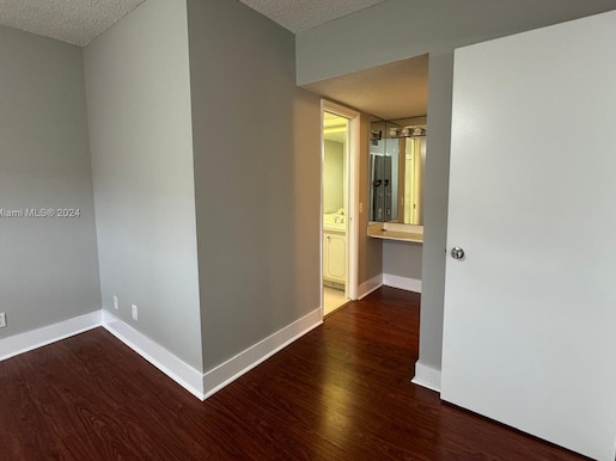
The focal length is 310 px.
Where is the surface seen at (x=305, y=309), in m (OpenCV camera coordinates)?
(-0.02, 0.71, 2.89)

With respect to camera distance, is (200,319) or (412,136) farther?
(412,136)

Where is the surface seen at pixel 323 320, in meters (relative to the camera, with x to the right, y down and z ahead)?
(0.15, 0.87, 3.12)

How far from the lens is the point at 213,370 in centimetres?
206

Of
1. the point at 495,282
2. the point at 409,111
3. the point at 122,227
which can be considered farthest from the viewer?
the point at 409,111

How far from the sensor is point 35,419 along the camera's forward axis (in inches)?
73.0

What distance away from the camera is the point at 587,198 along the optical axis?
1394mm

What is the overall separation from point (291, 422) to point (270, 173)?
1613mm

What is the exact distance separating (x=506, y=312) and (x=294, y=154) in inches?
71.3

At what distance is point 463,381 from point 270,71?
7.89 feet

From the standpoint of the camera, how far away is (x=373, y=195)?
13.2ft

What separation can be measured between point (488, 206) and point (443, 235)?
14.1 inches

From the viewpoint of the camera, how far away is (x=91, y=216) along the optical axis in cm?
289

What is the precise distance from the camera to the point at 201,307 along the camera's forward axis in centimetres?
196

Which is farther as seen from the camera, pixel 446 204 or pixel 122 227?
pixel 122 227

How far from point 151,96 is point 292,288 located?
5.86 ft

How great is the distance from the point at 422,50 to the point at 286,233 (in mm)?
1609

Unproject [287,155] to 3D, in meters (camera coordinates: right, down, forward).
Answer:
(-0.16, -0.61, 2.50)

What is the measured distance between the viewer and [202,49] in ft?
5.87

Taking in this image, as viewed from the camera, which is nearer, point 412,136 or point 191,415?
point 191,415

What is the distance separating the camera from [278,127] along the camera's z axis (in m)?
2.38

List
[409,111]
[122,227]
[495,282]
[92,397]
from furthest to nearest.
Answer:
[409,111]
[122,227]
[92,397]
[495,282]

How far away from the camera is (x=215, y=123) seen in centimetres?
190
